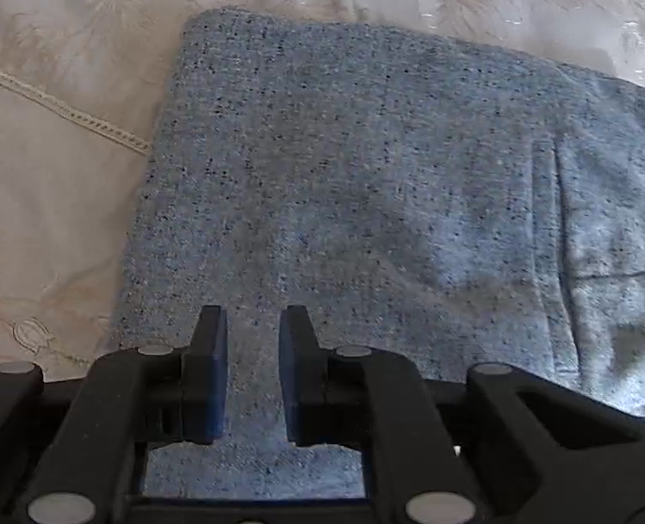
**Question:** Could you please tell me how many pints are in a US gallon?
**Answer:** There are eight US pints in one US gallon.

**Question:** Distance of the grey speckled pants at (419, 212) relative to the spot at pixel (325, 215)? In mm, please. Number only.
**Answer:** 38

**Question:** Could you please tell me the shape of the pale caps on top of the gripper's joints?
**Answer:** They are round, looking like flattened ovals from this angle.

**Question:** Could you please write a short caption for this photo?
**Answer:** A robot gripper hovers over a folded piece of speckled fabric on a light-coloured cover.

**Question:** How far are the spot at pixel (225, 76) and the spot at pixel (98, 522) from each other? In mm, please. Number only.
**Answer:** 252

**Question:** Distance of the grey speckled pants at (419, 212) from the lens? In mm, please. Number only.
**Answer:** 259

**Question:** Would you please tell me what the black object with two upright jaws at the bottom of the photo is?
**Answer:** It is the gripper, with its two fingers held apart.

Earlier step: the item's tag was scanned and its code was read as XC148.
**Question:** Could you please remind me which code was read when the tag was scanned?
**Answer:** XC148

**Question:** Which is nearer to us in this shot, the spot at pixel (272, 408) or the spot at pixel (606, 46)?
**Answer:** spot at pixel (272, 408)

